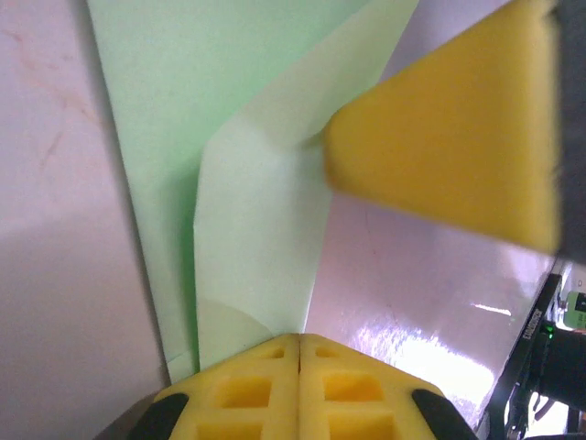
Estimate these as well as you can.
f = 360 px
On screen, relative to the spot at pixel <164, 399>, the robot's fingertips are higher.
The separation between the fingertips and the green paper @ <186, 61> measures 73 mm.
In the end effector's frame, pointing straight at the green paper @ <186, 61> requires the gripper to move up.
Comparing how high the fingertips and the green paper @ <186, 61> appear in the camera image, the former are lower.
